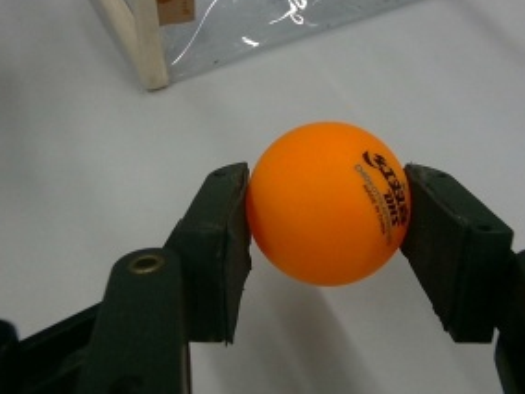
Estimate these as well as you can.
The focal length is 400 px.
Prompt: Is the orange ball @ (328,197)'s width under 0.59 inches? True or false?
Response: false

